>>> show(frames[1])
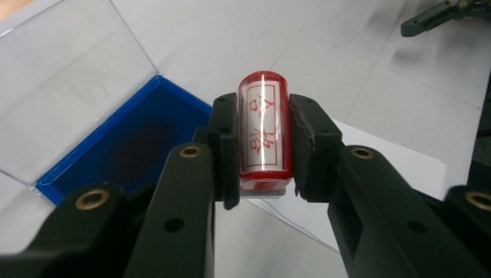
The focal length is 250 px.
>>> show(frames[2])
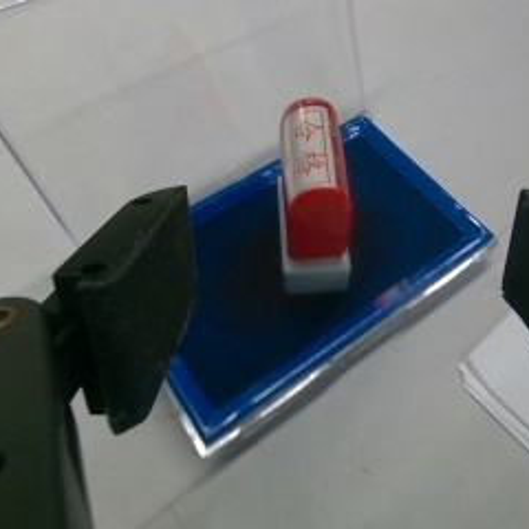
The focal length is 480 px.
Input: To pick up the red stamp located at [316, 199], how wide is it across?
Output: 1.9 cm
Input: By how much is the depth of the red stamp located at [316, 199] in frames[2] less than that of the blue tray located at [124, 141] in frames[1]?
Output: 7.0 cm
